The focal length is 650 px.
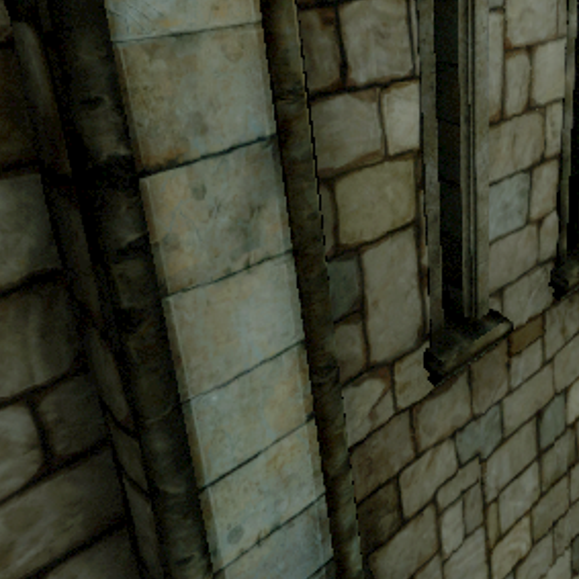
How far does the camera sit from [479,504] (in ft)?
11.7

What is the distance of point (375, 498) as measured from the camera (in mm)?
3045

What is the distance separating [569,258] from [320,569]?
1991mm

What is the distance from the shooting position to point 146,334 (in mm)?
1722

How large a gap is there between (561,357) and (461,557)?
117cm

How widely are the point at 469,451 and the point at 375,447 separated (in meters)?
0.71

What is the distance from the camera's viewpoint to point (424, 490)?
3.23 metres

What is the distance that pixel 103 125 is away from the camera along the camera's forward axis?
146 centimetres

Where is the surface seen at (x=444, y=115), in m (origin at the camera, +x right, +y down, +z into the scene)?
(0.66, -0.74, 2.64)

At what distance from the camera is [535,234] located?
3.12 m

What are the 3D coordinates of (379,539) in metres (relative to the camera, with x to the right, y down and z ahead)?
(0.44, 1.08, 3.14)

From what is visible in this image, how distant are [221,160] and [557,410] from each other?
292 centimetres

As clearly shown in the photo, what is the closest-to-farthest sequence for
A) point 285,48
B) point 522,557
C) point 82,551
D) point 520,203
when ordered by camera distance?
point 285,48
point 82,551
point 520,203
point 522,557

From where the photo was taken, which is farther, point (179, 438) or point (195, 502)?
point (195, 502)

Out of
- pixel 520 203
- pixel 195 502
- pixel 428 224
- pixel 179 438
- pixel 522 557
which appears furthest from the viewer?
pixel 522 557

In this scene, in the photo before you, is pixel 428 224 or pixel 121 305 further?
pixel 428 224

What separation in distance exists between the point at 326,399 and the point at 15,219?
1024 millimetres

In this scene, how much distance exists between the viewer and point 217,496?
82.8 inches

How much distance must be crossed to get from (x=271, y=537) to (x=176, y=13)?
1626 millimetres

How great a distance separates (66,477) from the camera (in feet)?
7.07

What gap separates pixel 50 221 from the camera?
1.82m

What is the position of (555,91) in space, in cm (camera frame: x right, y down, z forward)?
(126, -94, 283)

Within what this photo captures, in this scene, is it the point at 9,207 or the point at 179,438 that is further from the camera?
the point at 179,438
